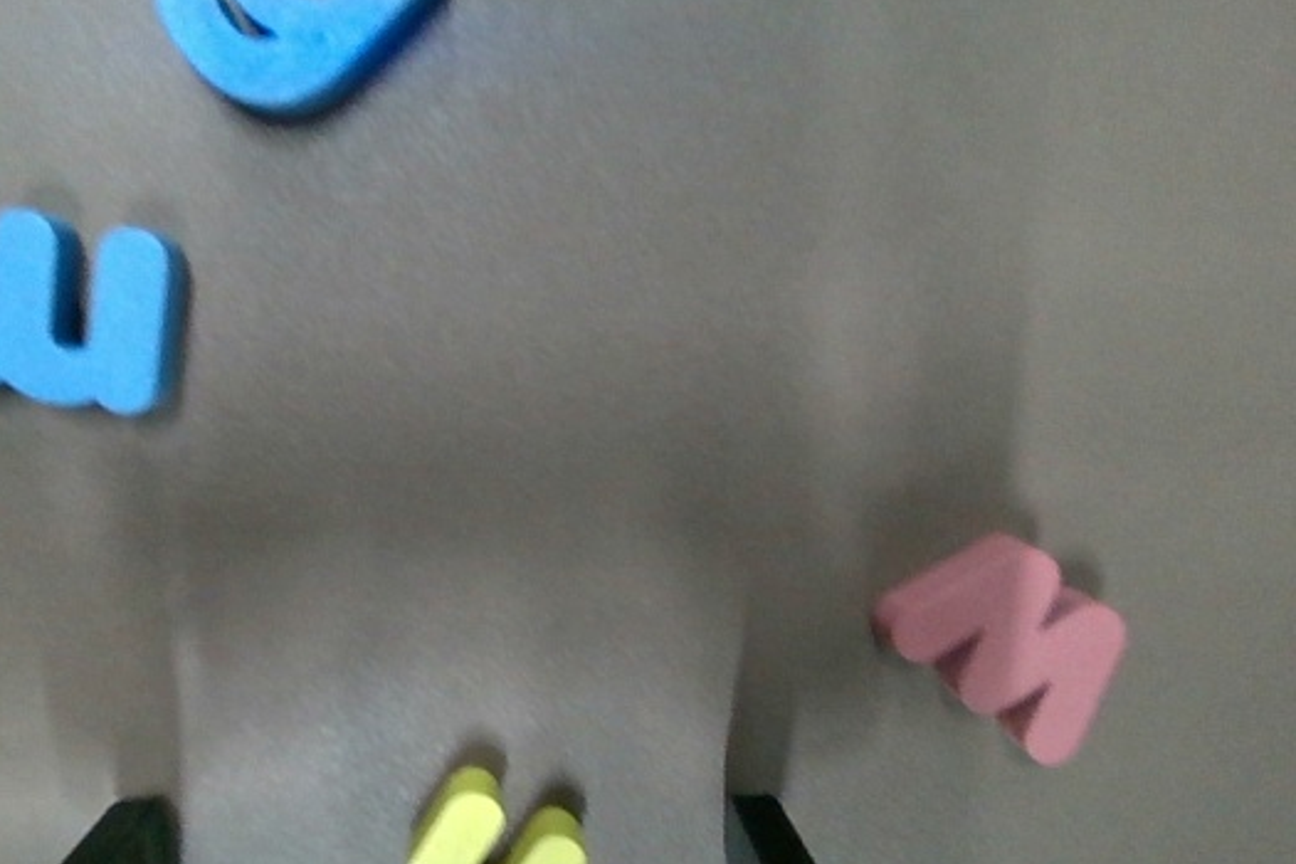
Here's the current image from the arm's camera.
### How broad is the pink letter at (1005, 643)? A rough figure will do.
The pink letter at (1005, 643): about 3 centimetres.

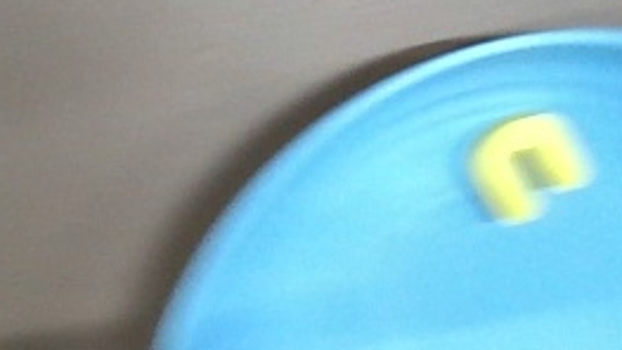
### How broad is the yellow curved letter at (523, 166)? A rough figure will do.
The yellow curved letter at (523, 166): about 3 centimetres.

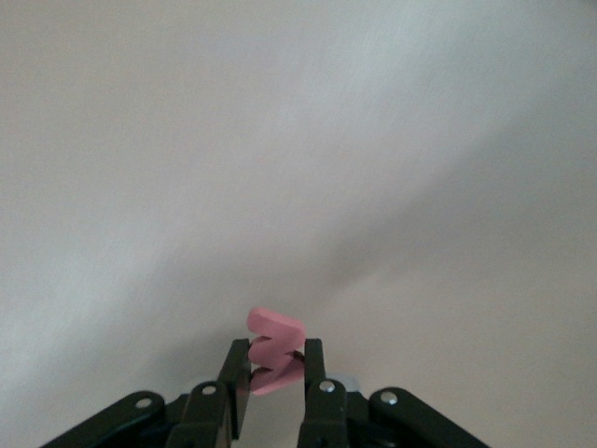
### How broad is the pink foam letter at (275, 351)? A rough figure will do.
The pink foam letter at (275, 351): about 2 centimetres.

